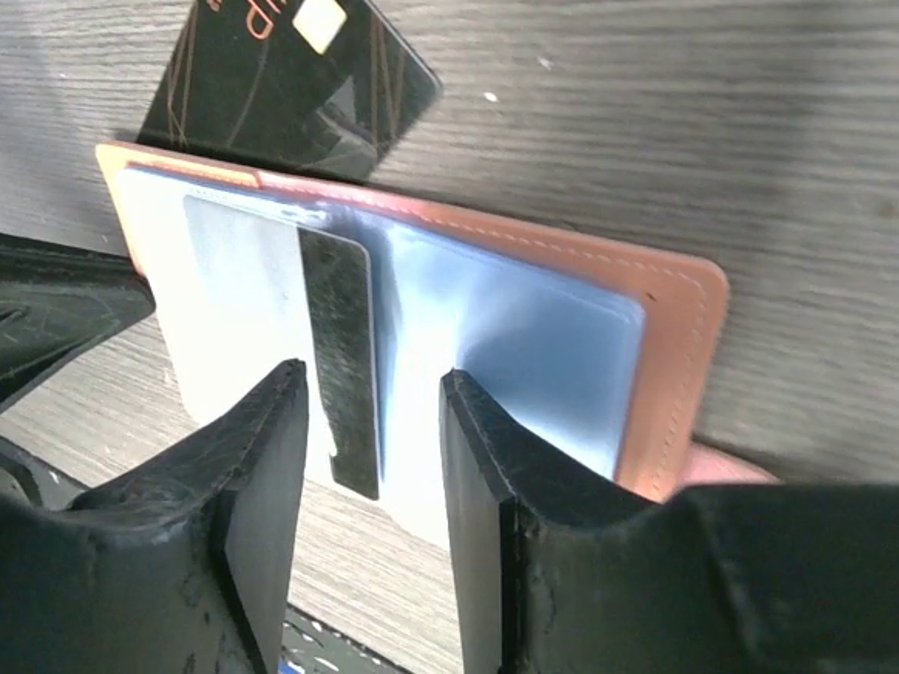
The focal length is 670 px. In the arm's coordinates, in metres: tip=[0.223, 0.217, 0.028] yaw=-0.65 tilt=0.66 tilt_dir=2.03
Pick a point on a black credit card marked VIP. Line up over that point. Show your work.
Black credit card marked VIP: at (274, 105)
Going straight down, the gripper lands at: (401, 353)
Gap right in the picture ≈ -0.037 m
Gap up in the picture ≈ 0.051 m
Picture right, in the arm's axes = (cos(yaw), sin(yaw)) = (cos(-0.65), sin(-0.65)) = (0.796, -0.605)
Picture up, in the arm's axes = (-sin(yaw), cos(yaw)) = (0.605, 0.796)
Move = gap right × picture right + gap up × picture up = -0.037 × (0.796, -0.605) + 0.051 × (0.605, 0.796) = (0.001, 0.063) m
Goal = tip + move = (0.223, 0.217) + (0.001, 0.063) = (0.224, 0.280) m
Distance to move = √(0.001² + 0.063²) = 0.063 m
Lined up before moving (within 0.02 m)? 0.063 ≥ 0.02, so no
